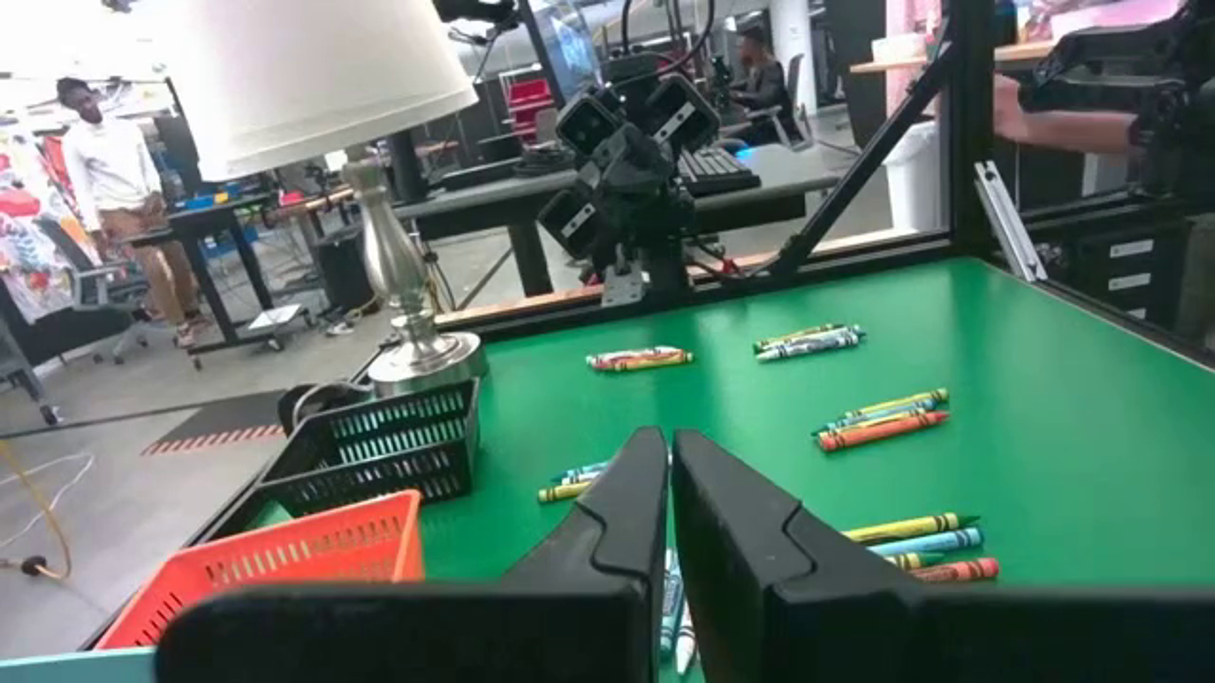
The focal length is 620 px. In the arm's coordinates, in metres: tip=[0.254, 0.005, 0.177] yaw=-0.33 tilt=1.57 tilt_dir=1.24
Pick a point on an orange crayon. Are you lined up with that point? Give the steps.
Orange crayon: pixel (883, 429)
Spot straight below the gripper: below the image
Offset right in the image ~ 0.143 m
Offset up in the image ~ 0.283 m
Image right, in the arm's axes = (cos(yaw), sin(yaw)) = (cos(-0.33), sin(-0.33)) = (0.946, -0.324)
Image up, in the arm's axes = (-sin(yaw), cos(yaw)) = (0.324, 0.946)
Move = offset right * image right + offset up * image up = 0.143 * (0.946, -0.324) + 0.283 * (0.324, 0.946) = (0.227, 0.221) m
Goal = tip + move = (0.254, 0.005) + (0.227, 0.221) = (0.481, 0.226) m
Distance to move = sqrt(0.227**2 + 0.221**2) = 0.317 m
Lined up (within 0.02 m)? 0.317 >= 0.02, so no
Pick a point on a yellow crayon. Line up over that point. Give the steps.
Yellow crayon: pixel (559, 494)
Spot straight below the gripper: below the image
Offset right in the image ~ -0.088 m
Offset up in the image ~ 0.279 m
Image right, in the arm's axes = (cos(yaw), sin(yaw)) = (cos(-0.33), sin(-0.33)) = (0.946, -0.324)
Image up, in the arm's axes = (-sin(yaw), cos(yaw)) = (0.324, 0.946)
Move = offset right * image right + offset up * image up = -0.088 * (0.946, -0.324) + 0.279 * (0.324, 0.946) = (0.007, 0.292) m
Goal = tip + move = (0.254, 0.005) + (0.007, 0.292) = (0.261, 0.297) m
Distance to move = sqrt(0.007**2 + 0.292**2) = 0.292 m
Lined up already (within 0.02 m)? 0.292 >= 0.02, so no
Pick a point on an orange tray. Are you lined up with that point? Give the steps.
Orange tray: pixel (352, 543)
Spot straight below the gripper: below the image
Offset right in the image ~ -0.204 m
Offset up in the image ~ 0.212 m
Image right, in the arm's axes = (cos(yaw), sin(yaw)) = (cos(-0.33), sin(-0.33)) = (0.946, -0.324)
Image up, in the arm's axes = (-sin(yaw), cos(yaw)) = (0.324, 0.946)
Move = offset right * image right + offset up * image up = -0.204 * (0.946, -0.324) + 0.212 * (0.324, 0.946) = (-0.124, 0.267) m
Goal = tip + move = (0.254, 0.005) + (-0.124, 0.267) = (0.130, 0.272) m
Distance to move = sqrt((-0.124)**2 + 0.267**2) = 0.294 m
Lined up (within 0.02 m)? 0.294 >= 0.02, so no
